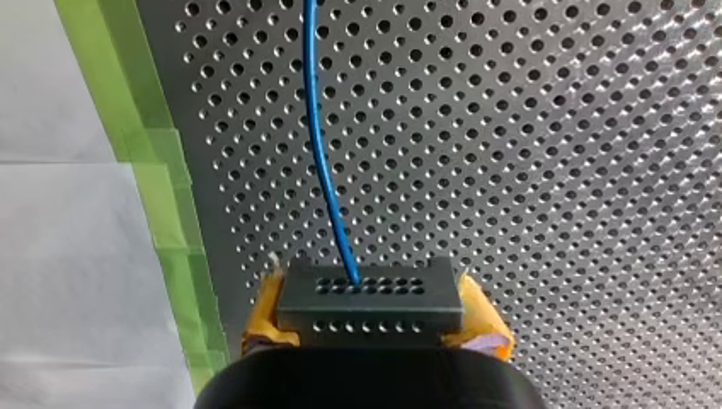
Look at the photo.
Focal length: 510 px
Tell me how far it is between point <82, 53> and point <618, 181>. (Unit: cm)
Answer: 39.7 centimeters
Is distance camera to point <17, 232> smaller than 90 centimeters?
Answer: yes
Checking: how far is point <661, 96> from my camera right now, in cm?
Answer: 36.2 centimeters
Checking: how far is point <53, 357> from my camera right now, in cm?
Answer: 52.4 centimeters
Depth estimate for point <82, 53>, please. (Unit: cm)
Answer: 33.9 centimeters
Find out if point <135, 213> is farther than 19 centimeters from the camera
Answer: yes
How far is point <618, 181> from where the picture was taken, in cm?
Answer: 40.1 centimeters
